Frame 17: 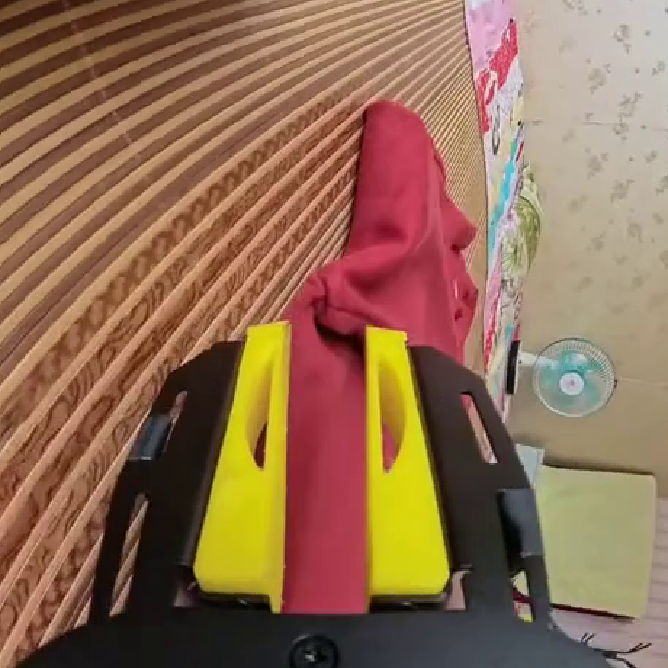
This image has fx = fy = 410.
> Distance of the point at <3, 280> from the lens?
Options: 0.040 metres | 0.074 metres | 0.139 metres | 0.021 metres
0.074 metres
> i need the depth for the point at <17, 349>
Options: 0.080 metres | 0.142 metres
0.080 metres
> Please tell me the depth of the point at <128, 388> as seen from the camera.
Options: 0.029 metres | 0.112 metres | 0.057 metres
0.112 metres
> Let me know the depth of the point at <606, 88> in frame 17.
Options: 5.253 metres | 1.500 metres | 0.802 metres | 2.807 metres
0.802 metres
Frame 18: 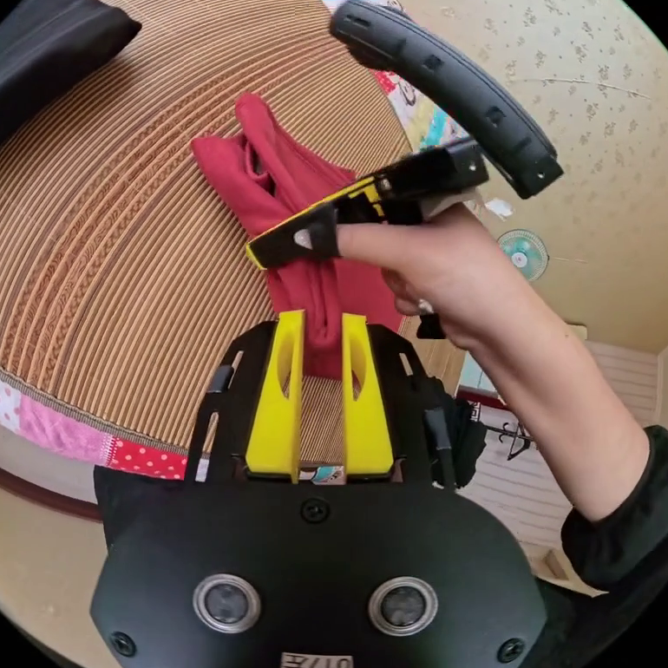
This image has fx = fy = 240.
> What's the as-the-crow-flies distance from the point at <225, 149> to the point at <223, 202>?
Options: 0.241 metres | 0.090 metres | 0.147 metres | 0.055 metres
0.055 metres
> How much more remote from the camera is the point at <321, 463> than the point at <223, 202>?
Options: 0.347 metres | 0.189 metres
0.189 metres
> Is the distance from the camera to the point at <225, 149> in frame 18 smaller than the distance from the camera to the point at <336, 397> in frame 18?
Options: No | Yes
Yes
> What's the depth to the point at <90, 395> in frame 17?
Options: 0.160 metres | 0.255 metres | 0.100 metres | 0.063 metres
0.100 metres
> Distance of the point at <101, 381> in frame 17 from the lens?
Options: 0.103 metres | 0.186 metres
0.103 metres
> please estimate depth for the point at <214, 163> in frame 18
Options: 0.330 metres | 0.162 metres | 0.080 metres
0.162 metres
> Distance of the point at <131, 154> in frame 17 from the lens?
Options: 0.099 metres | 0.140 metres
0.099 metres
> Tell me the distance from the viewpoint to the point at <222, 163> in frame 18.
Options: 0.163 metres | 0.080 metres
0.163 metres
